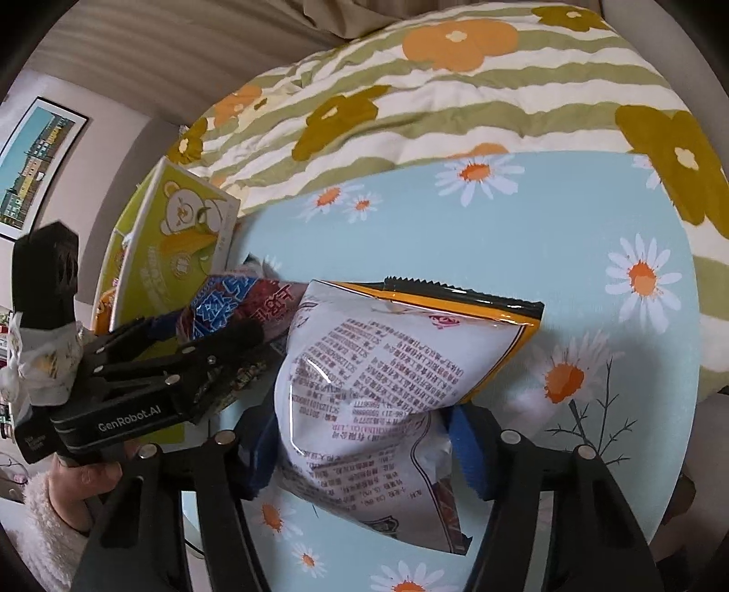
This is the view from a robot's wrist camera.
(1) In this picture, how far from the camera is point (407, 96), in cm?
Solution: 43.5
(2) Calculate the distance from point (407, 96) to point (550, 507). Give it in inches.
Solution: 24.9
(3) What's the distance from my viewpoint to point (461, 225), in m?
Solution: 0.157
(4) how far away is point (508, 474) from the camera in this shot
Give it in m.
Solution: 0.060
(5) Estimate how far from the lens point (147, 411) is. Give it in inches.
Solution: 3.6
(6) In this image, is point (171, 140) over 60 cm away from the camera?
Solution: Yes.
